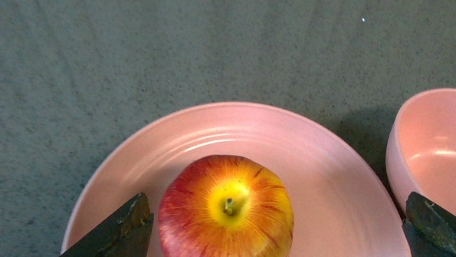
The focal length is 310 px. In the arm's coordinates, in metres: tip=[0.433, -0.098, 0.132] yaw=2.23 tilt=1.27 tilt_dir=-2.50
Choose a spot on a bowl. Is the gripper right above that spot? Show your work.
Bowl: pixel (441, 159)
Where the gripper would land: (256, 244)
Gap right in the image ≈ 0.166 m
Gap up in the image ≈ 0.105 m
Image right, in the arm's axes = (cos(yaw), sin(yaw)) = (cos(2.23), sin(2.23)) = (-0.612, 0.790)
Image up, in the arm's axes = (-sin(yaw), cos(yaw)) = (-0.790, -0.612)
Move = gap right × image right + gap up × image up = 0.166 × (-0.612, 0.790) + 0.105 × (-0.790, -0.612) = (-0.185, 0.067) m
Target = tip + move = (0.433, -0.098) + (-0.185, 0.067) = (0.248, -0.031) m
Length of the move = √((-0.185)² + 0.067²) = 0.197 m
Lined up (within 0.02 m)? 0.197 ≥ 0.02, so no
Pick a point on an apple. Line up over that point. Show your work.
Apple: pixel (227, 228)
Where the gripper would land: (256, 244)
Gap right in the image ≈ -0.014 m
Gap up in the image ≈ 0.007 m
Image right, in the arm's axes = (cos(yaw), sin(yaw)) = (cos(2.23), sin(2.23)) = (-0.612, 0.790)
Image up, in the arm's axes = (-sin(yaw), cos(yaw)) = (-0.790, -0.612)
Move = gap right × image right + gap up × image up = -0.014 × (-0.612, 0.790) + 0.007 × (-0.790, -0.612) = (0.003, -0.015) m
Target = tip + move = (0.433, -0.098) + (0.003, -0.015) = (0.436, -0.113) m
Length of the move = √(0.003² + (-0.015)²) = 0.015 m
Lined up already (within 0.02 m)? 0.015 < 0.02, so yes
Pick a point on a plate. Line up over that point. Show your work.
Plate: pixel (337, 213)
Where the gripper would land: (256, 244)
Gap right in the image ≈ 0.064 m
Gap up in the image ≈ 0.049 m
Image right, in the arm's axes = (cos(yaw), sin(yaw)) = (cos(2.23), sin(2.23)) = (-0.612, 0.790)
Image up, in the arm's axes = (-sin(yaw), cos(yaw)) = (-0.790, -0.612)
Move = gap right × image right + gap up × image up = 0.064 × (-0.612, 0.790) + 0.049 × (-0.790, -0.612) = (-0.078, 0.021) m
Target = tip + move = (0.433, -0.098) + (-0.078, 0.021) = (0.355, -0.077) m
Length of the move = √((-0.078)² + 0.021²) = 0.081 m
Lined up already (within 0.02 m)? 0.081 ≥ 0.02, so no
